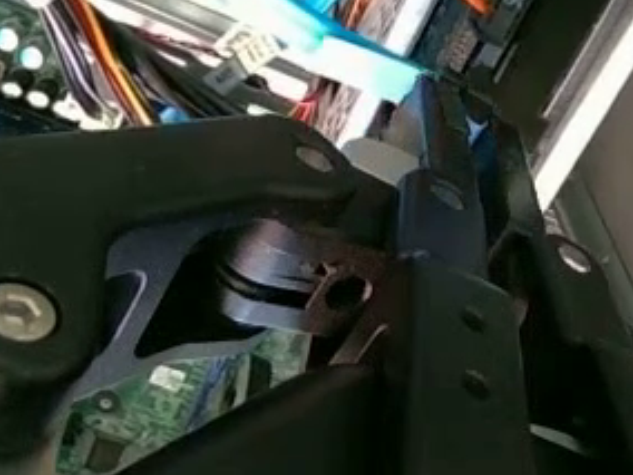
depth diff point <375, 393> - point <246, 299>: -0.023 meters.
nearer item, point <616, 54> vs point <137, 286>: Point <137, 286>.
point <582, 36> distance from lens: 0.162 meters.
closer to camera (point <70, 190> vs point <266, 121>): Point <70, 190>.
